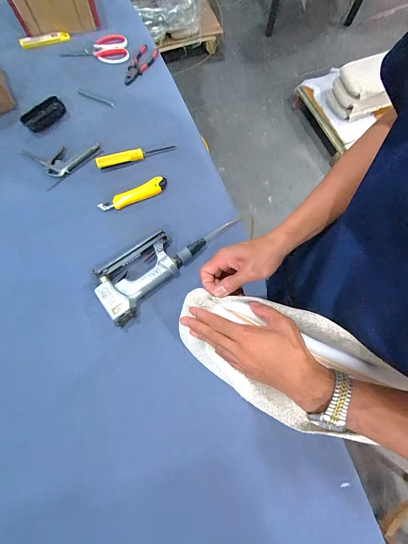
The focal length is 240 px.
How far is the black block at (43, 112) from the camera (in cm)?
63.4
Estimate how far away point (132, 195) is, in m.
0.58
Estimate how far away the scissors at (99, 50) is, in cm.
71.2
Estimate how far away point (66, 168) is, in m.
0.61
